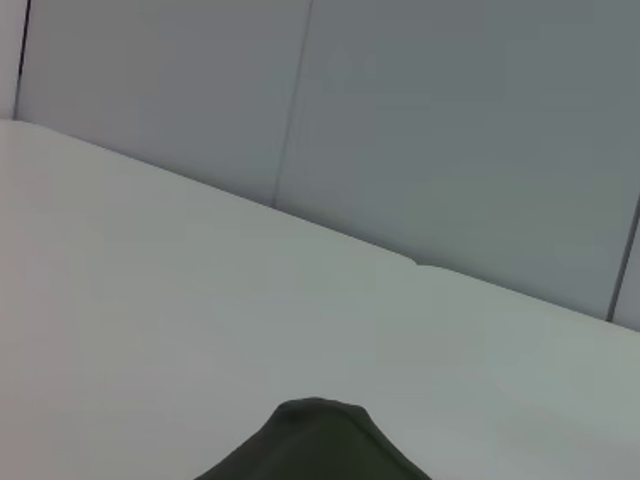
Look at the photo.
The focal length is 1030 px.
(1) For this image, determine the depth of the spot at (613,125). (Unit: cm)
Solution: It's about 89.3 centimeters away.
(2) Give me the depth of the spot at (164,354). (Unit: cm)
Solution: Its depth is about 61.6 centimeters.
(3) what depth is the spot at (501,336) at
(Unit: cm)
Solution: The depth is 80.2 centimeters.
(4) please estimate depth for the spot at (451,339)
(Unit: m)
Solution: It's roughly 0.765 meters from the lens.
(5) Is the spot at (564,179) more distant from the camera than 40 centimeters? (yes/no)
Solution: Yes
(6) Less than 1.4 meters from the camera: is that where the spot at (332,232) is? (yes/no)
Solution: Yes
